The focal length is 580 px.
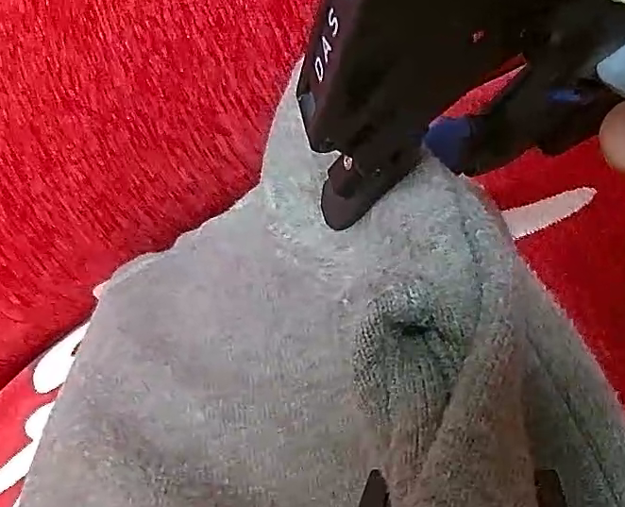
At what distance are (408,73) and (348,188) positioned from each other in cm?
6.5

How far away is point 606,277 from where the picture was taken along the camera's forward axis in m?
0.179

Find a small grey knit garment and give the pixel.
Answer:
(214,412)

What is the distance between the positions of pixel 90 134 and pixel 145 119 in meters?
0.036

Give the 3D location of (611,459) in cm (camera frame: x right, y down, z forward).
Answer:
(6.8, 4.7, 11.5)

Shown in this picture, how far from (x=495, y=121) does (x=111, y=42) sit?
0.234 metres

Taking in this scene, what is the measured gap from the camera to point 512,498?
84mm

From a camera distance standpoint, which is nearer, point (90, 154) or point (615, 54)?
point (615, 54)

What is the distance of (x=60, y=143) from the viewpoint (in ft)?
1.072

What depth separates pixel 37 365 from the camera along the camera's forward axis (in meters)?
0.400

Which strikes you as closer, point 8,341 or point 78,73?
point 78,73

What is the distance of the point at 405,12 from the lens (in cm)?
10.8

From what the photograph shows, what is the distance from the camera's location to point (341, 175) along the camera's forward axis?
0.189 m

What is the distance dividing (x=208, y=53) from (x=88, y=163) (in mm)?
97

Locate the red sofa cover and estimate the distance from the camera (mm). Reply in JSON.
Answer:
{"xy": [16, 6], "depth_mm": 293}

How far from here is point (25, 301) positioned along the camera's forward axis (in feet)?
1.266

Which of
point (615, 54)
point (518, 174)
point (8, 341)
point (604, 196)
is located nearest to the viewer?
point (615, 54)

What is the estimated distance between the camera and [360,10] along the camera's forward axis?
0.109m

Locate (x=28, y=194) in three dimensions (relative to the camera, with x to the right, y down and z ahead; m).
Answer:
(-0.182, -0.042, 0.339)
